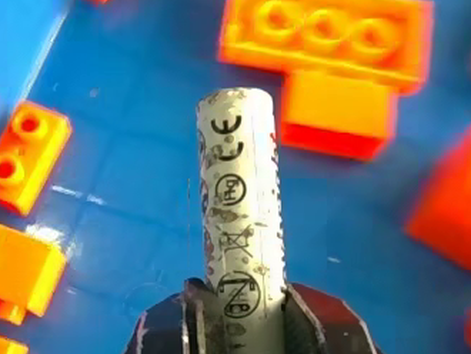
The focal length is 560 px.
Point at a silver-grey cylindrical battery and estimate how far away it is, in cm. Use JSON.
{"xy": [236, 122], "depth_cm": 9.6}
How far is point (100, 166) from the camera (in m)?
0.17
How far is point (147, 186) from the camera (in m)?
0.17
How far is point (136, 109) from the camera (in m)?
0.17
